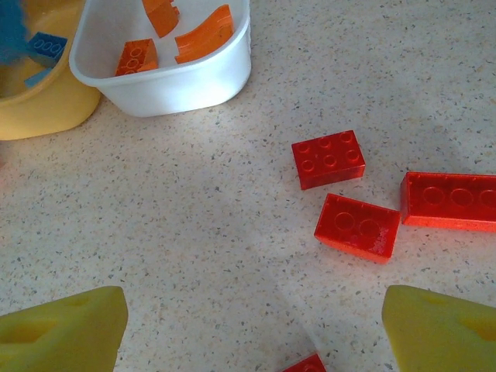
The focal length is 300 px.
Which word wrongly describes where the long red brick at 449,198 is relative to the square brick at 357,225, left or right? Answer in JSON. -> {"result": "left"}
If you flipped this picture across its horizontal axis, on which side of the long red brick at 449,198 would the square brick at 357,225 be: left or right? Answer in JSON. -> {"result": "left"}
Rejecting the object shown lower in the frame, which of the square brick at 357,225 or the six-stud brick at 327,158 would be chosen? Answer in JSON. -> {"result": "the six-stud brick"}
